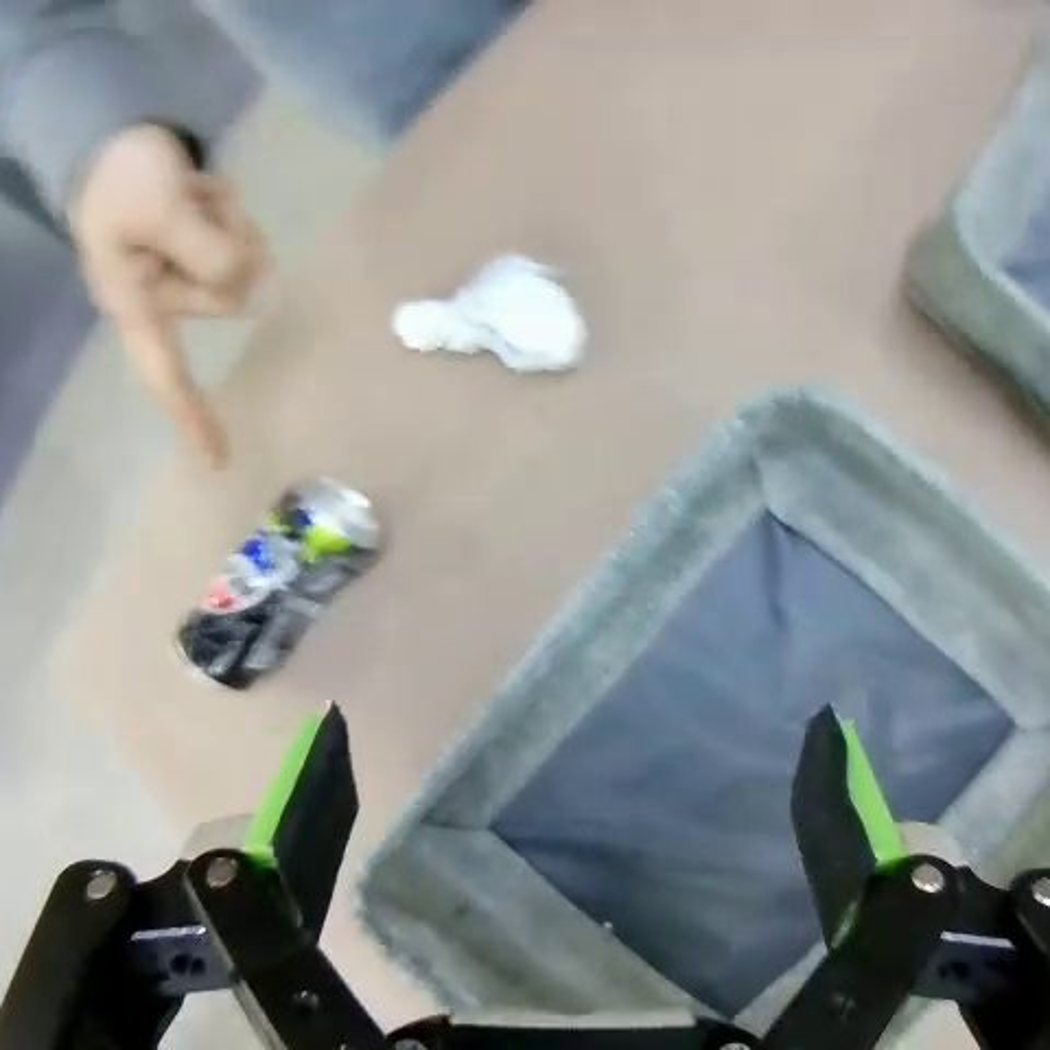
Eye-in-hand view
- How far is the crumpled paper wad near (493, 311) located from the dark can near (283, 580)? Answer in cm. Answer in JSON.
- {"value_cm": 16.1}
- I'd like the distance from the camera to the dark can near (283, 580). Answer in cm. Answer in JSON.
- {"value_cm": 36.6}
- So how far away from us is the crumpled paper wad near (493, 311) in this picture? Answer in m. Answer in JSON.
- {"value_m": 0.358}
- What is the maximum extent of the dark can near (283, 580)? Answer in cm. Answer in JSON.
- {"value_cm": 12.0}
